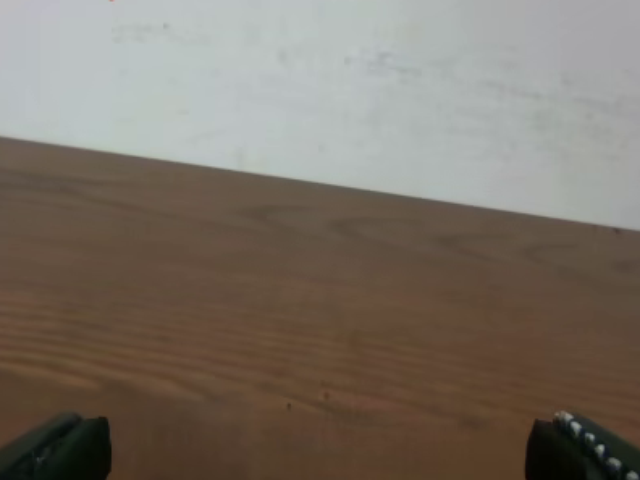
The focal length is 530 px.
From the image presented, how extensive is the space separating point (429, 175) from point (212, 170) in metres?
0.24

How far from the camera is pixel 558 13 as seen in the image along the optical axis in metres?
0.51

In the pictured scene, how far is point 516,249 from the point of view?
546 mm

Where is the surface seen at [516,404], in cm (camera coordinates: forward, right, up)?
(34.9, 13.3, -11.1)

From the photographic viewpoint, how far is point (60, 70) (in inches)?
20.75

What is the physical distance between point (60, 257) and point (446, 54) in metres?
0.40

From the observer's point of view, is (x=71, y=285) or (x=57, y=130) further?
(x=57, y=130)

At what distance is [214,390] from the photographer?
12.50 inches

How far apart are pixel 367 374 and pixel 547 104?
1.221 feet

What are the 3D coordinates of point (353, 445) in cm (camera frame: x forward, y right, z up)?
(29.8, 1.9, -11.8)

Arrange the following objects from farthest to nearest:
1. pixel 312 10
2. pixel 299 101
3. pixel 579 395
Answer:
pixel 299 101 → pixel 312 10 → pixel 579 395

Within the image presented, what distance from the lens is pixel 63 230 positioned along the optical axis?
1.441 feet

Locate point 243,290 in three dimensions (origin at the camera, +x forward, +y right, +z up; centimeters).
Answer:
(40.9, -6.0, -3.9)

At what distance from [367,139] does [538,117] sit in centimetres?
18.4

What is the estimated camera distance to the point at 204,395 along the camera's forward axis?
0.31 metres

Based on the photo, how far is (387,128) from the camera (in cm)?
56.1

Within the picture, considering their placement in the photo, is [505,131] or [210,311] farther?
[505,131]

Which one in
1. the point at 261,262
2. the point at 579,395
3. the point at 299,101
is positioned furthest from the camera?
the point at 299,101

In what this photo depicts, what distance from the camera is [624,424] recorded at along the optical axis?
350mm

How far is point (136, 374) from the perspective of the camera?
0.32 metres

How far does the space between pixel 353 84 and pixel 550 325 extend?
297mm

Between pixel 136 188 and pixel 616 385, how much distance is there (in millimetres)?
455

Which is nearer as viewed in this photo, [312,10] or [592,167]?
[312,10]
